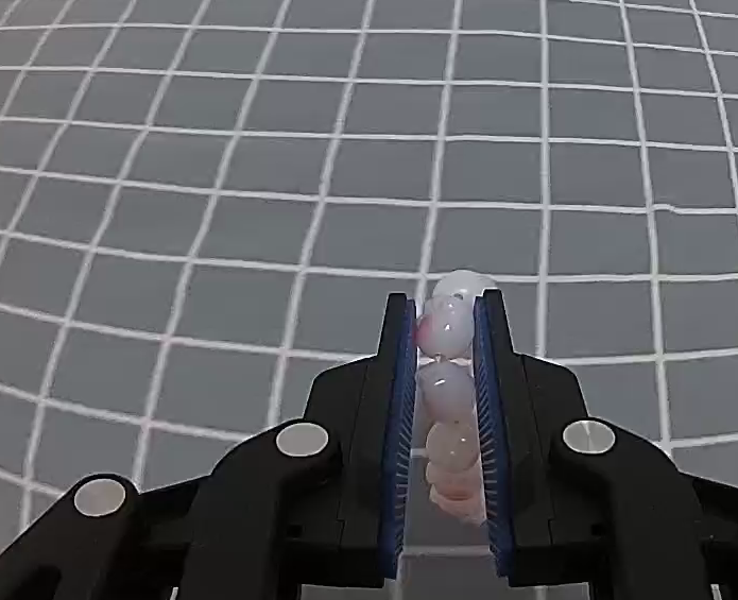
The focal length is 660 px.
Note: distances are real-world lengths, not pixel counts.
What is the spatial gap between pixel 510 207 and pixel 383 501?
0.728 ft

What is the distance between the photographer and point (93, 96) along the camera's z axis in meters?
0.320

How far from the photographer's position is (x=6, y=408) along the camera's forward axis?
248mm

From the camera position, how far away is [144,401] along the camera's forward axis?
0.249 m

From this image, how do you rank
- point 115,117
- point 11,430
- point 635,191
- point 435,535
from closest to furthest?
1. point 435,535
2. point 11,430
3. point 635,191
4. point 115,117

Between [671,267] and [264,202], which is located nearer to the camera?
[671,267]

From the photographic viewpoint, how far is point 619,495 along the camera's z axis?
6.6 centimetres

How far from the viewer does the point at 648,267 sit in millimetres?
261

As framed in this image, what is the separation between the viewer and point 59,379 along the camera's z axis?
9.94 inches

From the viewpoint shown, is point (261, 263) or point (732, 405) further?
point (261, 263)

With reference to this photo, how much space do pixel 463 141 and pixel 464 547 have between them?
0.180 meters

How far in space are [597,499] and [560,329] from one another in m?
0.189

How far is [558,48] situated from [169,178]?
213 millimetres

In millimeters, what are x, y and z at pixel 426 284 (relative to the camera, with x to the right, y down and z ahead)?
(23, -6, 265)

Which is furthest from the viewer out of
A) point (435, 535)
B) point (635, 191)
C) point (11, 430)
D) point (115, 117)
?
point (115, 117)

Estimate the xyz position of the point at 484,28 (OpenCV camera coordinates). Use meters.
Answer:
(0.062, -0.147, 0.328)

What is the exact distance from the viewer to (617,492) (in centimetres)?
6.7

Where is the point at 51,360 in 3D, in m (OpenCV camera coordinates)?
(-0.135, 0.031, 0.257)

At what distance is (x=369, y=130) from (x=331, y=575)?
25.7 cm

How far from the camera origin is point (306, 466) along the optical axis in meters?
0.075

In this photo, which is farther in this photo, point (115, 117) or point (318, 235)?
point (115, 117)

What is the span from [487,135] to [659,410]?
149 millimetres

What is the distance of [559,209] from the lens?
0.907ft
